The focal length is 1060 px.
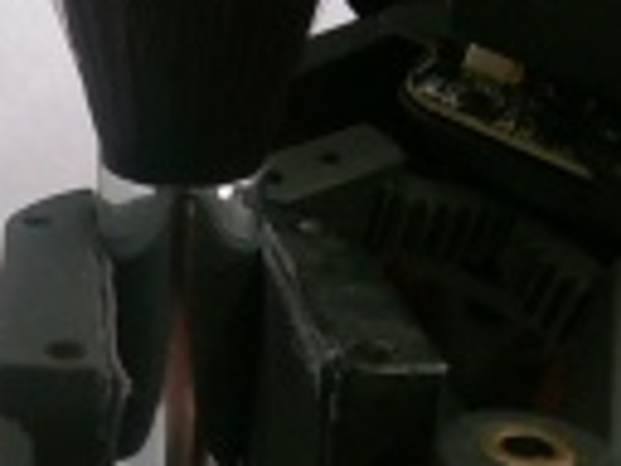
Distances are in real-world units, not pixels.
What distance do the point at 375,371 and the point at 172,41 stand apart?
1.21 inches

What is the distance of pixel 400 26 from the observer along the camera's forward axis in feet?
0.642

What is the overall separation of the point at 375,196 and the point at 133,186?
0.082 m

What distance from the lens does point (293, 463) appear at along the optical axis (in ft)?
0.278

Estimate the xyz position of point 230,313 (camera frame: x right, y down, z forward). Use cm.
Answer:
(-0.7, 0.7, 9.4)

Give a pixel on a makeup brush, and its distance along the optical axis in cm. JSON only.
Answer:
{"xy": [201, 7], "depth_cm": 8.5}

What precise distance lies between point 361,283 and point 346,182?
7.1 centimetres

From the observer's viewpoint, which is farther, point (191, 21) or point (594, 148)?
point (594, 148)

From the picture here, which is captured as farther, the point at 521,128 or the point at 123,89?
the point at 521,128

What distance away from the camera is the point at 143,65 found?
8.6 cm

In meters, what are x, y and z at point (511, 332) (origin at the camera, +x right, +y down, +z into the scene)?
(0.030, 0.016, 0.174)

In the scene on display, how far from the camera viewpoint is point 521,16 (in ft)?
0.535

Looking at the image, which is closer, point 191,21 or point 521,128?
point 191,21

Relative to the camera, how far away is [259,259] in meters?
0.096

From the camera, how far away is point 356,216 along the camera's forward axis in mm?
169

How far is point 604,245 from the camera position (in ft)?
0.514

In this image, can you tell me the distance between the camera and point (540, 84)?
6.67 inches

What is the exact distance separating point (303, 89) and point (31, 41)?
129 millimetres
